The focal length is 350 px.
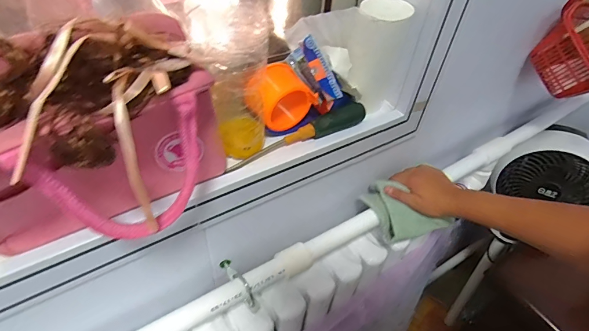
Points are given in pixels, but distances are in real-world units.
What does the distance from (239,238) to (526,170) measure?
713 mm

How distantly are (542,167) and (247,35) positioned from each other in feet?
2.618

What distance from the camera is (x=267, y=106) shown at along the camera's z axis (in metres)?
0.457

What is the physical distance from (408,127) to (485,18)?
1.162ft

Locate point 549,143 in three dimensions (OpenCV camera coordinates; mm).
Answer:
(585, -51, 813)

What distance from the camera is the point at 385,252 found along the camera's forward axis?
2.044 feet

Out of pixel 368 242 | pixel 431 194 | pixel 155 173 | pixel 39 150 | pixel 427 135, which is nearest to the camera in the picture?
pixel 39 150

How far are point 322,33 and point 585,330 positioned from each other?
881mm

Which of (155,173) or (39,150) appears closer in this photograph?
(39,150)

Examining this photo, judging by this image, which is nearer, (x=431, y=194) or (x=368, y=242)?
(x=431, y=194)

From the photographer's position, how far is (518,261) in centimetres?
82.0

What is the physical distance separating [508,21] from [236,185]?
0.676 meters

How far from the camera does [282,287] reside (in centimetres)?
56.2

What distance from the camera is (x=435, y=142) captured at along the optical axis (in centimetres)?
108.2

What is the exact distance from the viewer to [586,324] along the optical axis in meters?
0.794

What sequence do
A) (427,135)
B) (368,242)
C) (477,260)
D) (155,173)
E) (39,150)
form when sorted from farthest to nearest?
(477,260) → (427,135) → (368,242) → (155,173) → (39,150)

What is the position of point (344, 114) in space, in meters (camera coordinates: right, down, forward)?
(0.070, -0.071, 0.495)

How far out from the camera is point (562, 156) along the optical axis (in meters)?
0.805

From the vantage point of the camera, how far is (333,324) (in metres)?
0.649

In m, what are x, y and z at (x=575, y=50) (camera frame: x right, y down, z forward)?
(0.476, -0.196, 0.599)

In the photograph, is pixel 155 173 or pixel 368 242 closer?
pixel 155 173

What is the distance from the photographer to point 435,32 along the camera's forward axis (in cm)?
48.0

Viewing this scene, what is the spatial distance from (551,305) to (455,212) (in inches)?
19.79
